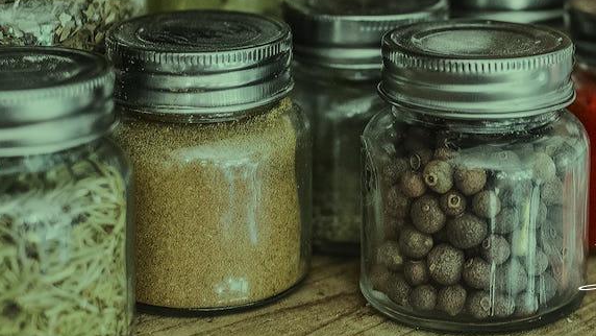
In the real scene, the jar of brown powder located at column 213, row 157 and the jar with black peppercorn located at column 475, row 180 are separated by 6.2 cm, point to point.
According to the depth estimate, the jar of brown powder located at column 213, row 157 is 39.7 cm from the camera.
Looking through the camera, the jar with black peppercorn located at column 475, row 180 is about 38.9 cm away.
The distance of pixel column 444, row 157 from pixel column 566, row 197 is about 3.4 cm.
